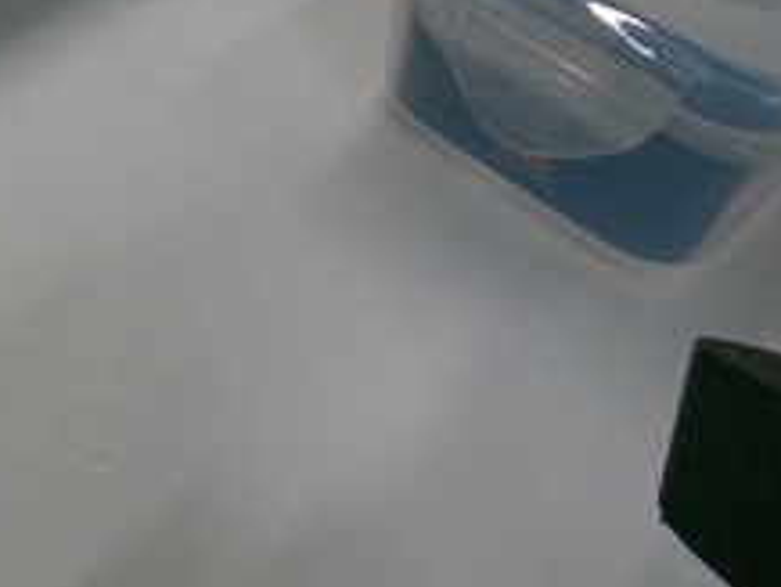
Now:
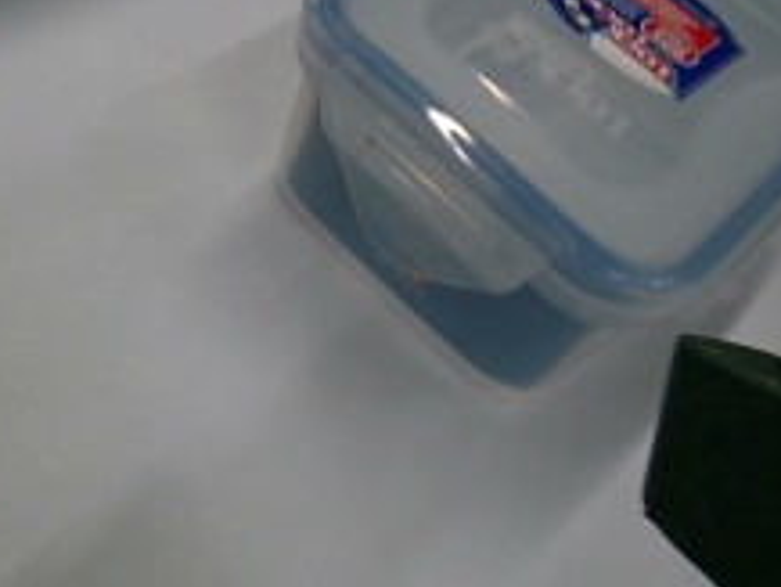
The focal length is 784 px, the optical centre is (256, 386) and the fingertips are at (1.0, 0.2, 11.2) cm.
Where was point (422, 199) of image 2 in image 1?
[533, 66]
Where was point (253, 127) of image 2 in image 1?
[357, 55]
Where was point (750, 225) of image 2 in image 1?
out of view
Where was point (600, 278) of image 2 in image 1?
[749, 106]
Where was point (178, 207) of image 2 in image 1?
[288, 140]
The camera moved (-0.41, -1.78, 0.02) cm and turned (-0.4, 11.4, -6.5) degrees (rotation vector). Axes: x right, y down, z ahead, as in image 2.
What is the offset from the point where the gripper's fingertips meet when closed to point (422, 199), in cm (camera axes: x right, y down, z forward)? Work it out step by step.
Match in image 1: (533, 66)
Lens distortion: small
Without the rotation = (533, 66) rotated by (0.4, -11.4, 6.5) degrees = (400, 100)
Shift in y = 100 - 199 = -99 px
Pixels from centre = 100 - 386 = -286 px
Depth = (focal length * move down - pixels from centre * move ahead) / shift = (784 * (-1.78) - (-286) * 0.02) / (-99) = (-1395.52 - (-5.72)) / (-99) = -1389.8 / (-99) = 14.0 cm
Right of the camera = (x - centre x) * depth / focal length = (422 - 256) * 14.0 / 784 = 3.0 cm
Down from the camera = (y - centre y) * depth / focal length = (199 - 386) * 14.0 / 784 = -3.3 cm
From the fingertips = (right, down, depth) - fingertips = (3.0, -3.3, 14.0) - (1.0, 0.2, 11.2) = (2.0, -3.5, 2.8) cm
Would the fingertips close on that exact spot? no
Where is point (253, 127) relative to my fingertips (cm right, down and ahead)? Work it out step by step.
Match in image 1: (357, 55)
Lens distortion: small
Without the rotation = (357, 55) rotated by (0.4, -11.4, 6.5) degrees = (238, 57)
Shift in y = 57 - 127 = -70 px
Pixels from centre = 57 - 386 = -329 px
Depth = (focal length * move down - pixels from centre * move ahead) / shift = (784 * (-1.78) - (-329) * 0.02) / (-70) = (-1395.52 - (-6.58)) / (-70) = -1388.94 / (-70) = 19.8 cm
Right of the camera = (x - centre x) * depth / focal length = (253 - 256) * 19.8 / 784 = -0.1 cm
Down from the camera = (y - centre y) * depth / focal length = (127 - 386) * 19.8 / 784 = -6.5 cm
From the fingertips = (right, down, depth) - fingertips = (-0.1, -6.5, 19.8) - (1.0, 0.2, 11.2) = (-1.1, -6.7, 8.6) cm
Would the fingertips close on that exact spot? no
